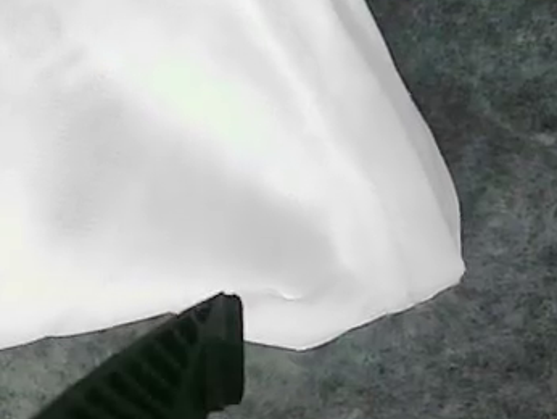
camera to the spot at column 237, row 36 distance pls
About 0.177 meters.
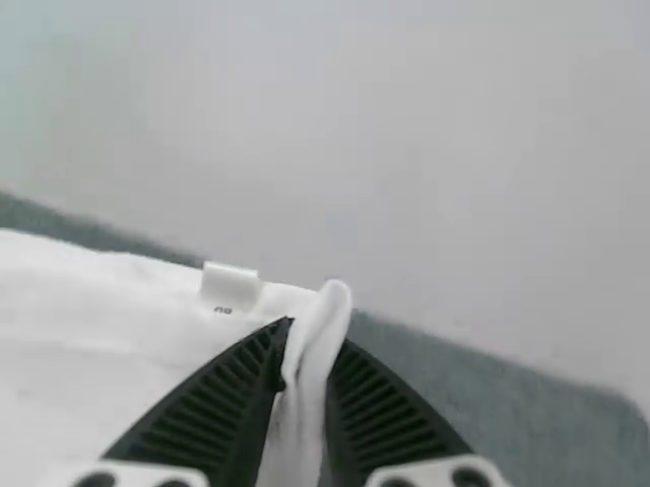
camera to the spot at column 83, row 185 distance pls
About 0.548 meters.
